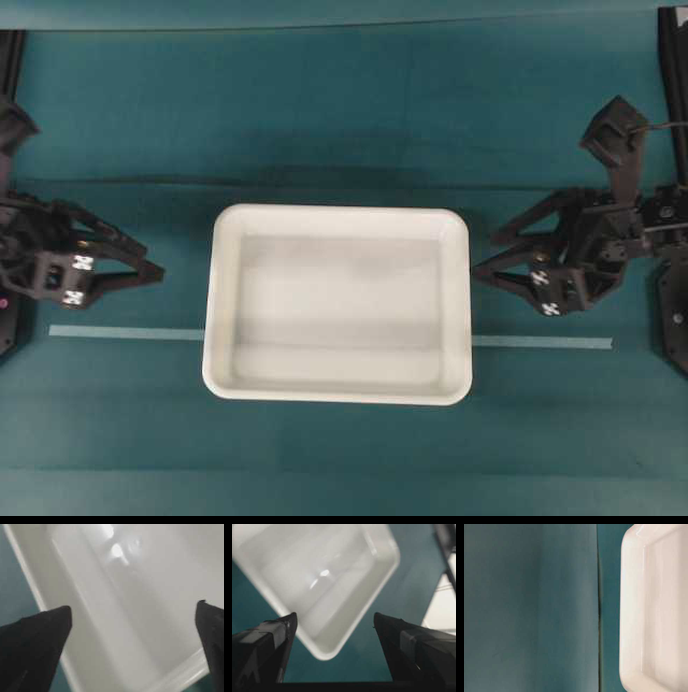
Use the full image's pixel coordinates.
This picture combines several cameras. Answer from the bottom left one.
Input: What's the camera depth reading for the case seen at [170, 547] in cm?
Output: 33.0
Input: Please tell me the depth of point [171, 615] as seen from the camera. Report lengths in cm.
Output: 32.0
Input: So how far away from us is point [154, 574] in this picture in cm?
Output: 33.5
Input: is point [211, 656] nearer to camera compared to point [84, 672]
Answer yes or no.
Output: Yes
